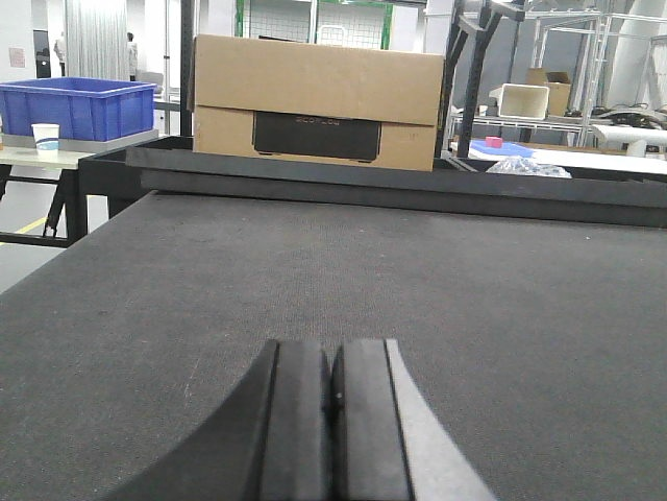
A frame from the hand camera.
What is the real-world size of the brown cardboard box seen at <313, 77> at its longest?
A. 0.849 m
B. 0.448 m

B. 0.448 m

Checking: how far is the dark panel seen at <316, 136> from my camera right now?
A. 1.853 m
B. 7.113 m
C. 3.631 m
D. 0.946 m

D. 0.946 m

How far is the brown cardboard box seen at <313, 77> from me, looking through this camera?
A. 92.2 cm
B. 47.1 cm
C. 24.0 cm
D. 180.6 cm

A. 92.2 cm

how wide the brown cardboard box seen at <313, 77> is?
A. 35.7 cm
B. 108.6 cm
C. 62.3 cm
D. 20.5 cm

D. 20.5 cm

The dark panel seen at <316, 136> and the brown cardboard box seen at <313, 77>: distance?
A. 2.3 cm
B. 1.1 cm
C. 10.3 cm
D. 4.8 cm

C. 10.3 cm

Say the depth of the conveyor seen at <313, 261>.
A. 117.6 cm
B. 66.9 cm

B. 66.9 cm

